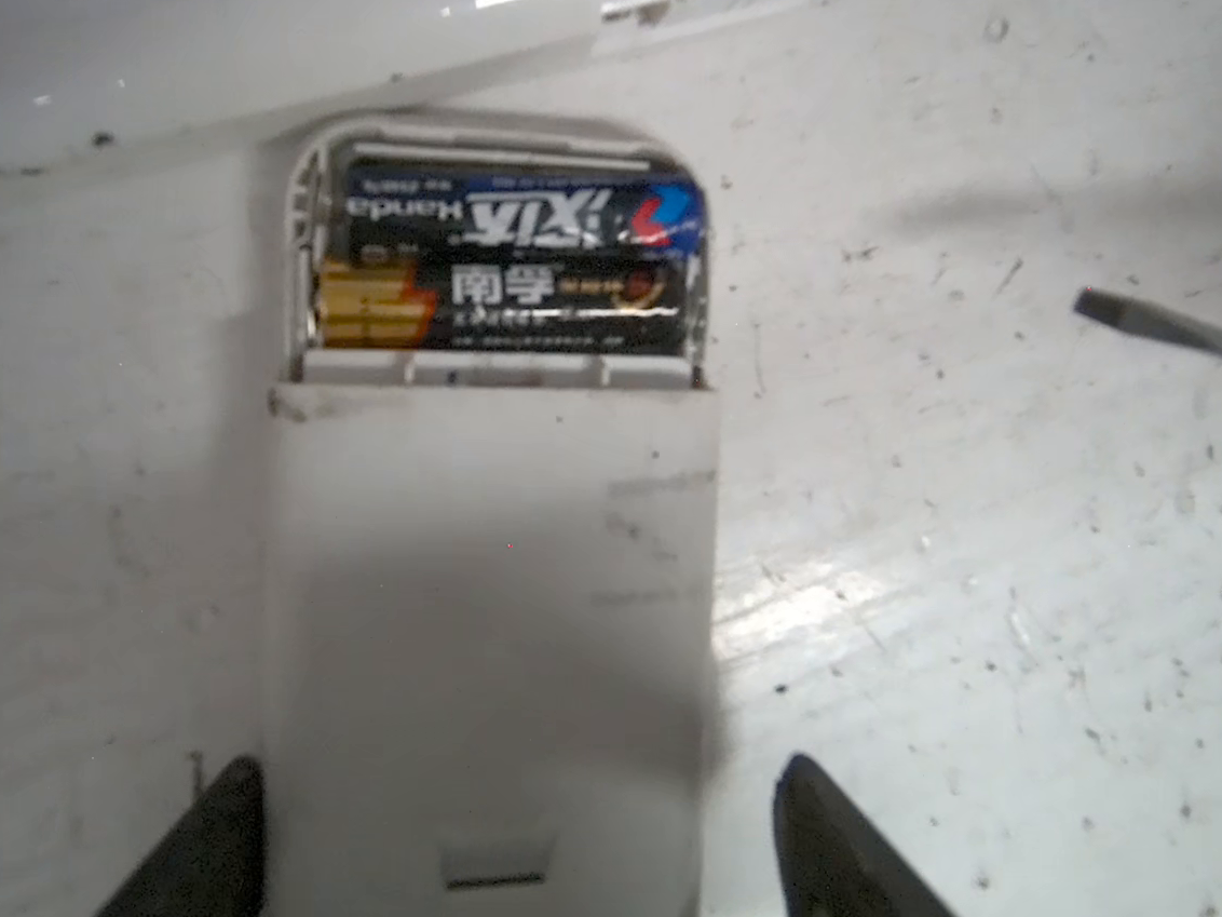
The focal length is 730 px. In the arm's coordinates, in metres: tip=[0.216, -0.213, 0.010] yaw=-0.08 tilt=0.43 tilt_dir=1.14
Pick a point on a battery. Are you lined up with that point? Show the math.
Battery: pixel (603, 301)
Going straight down, the gripper lands at: (510, 795)
Gap right in the image ≈ 0.011 m
Gap up in the image ≈ 0.060 m
Image right, in the arm's axes = (cos(yaw), sin(yaw)) = (cos(-0.08), sin(-0.08)) = (0.997, -0.080)
Image up, in the arm's axes = (-sin(yaw), cos(yaw)) = (0.080, 0.997)
Move = gap right * image right + gap up * image up = 0.011 * (0.997, -0.080) + 0.060 * (0.080, 0.997) = (0.016, 0.059) m
New position = tip + move = (0.216, -0.213) + (0.016, 0.059) = (0.232, -0.154) m
Distance to move = sqrt(0.016^2 + 0.059^2) = 0.061 m
Lined up (within 0.02 m)? 0.061 >= 0.02, so no
